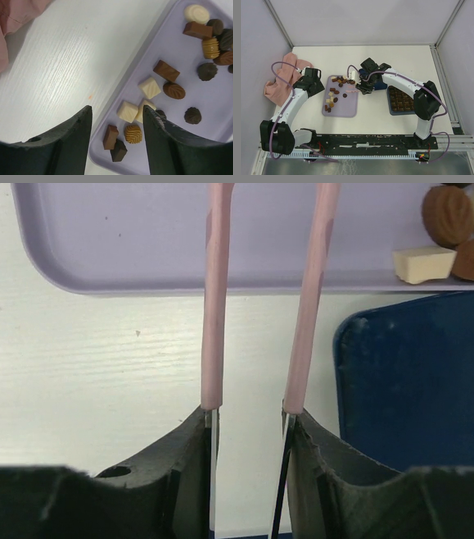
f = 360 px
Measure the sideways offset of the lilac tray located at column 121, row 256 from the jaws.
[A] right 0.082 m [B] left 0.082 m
[B]
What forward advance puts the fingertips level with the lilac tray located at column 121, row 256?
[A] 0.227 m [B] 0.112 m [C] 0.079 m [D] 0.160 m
[B]
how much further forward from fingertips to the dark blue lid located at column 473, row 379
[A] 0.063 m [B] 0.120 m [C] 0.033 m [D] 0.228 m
[A]
